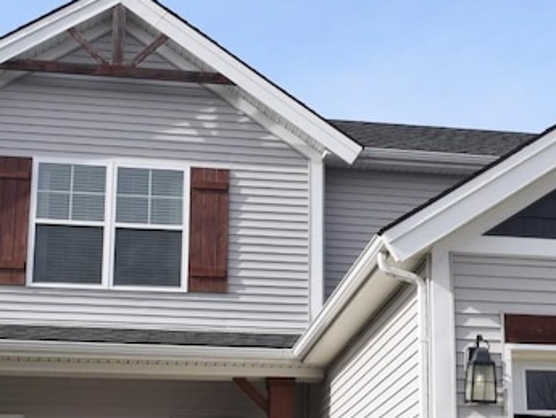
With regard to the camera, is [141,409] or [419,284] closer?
[419,284]

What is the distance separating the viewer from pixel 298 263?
16079 mm

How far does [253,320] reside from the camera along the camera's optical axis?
15789 millimetres

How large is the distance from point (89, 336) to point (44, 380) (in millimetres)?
1518

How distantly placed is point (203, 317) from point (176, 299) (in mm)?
368

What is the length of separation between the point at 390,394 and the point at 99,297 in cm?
499

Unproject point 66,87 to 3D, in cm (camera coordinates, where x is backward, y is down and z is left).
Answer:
(-1638, -139, 241)

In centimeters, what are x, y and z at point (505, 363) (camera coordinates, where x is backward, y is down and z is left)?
(-1039, 119, -175)

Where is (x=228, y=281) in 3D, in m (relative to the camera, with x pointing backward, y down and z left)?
(-15.86, 0.84, 0.57)

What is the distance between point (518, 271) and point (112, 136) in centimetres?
685

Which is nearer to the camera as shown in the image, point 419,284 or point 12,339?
point 419,284

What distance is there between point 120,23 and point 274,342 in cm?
429

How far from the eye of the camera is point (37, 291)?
15.6 meters

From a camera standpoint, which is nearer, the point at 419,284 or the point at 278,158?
the point at 419,284

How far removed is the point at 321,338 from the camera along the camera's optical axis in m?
13.5

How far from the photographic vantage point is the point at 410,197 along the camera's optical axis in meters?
16.9

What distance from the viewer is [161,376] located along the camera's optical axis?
48.8ft

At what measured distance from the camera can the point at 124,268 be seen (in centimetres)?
1583

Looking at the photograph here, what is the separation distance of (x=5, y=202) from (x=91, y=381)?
2226mm

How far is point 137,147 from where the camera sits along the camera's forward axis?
16.2 metres

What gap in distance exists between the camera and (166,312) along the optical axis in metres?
15.7
